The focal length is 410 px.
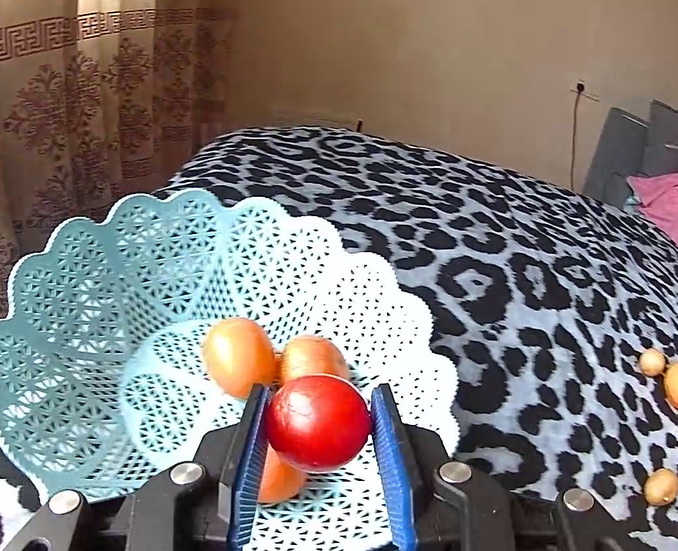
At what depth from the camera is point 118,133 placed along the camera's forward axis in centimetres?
78.3

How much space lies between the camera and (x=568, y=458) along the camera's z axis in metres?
0.211

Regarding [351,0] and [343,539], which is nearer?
[343,539]

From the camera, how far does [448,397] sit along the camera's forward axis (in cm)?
18.8

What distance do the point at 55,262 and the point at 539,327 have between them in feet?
1.105

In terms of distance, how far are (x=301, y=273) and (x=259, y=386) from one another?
149mm

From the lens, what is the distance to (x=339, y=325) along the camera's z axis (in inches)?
9.78

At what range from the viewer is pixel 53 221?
20.72 inches

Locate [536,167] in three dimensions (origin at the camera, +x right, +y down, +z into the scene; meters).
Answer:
(0.895, -0.496, 1.668)

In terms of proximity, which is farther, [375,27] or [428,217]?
[375,27]

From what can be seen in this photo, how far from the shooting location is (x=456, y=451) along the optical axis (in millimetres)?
207

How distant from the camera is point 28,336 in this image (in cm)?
14.2

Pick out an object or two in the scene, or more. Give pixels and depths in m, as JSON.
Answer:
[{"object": "pale blue lattice basket", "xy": [70, 363], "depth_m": 0.163}, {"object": "shiny red fruit", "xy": [318, 424], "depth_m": 0.103}]

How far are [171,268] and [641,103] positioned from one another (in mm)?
2156

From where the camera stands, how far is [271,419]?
10.7cm

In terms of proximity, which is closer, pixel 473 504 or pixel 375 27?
pixel 473 504

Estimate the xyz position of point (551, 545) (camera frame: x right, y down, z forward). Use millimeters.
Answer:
(44, 53, 61)

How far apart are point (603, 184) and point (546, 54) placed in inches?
25.21
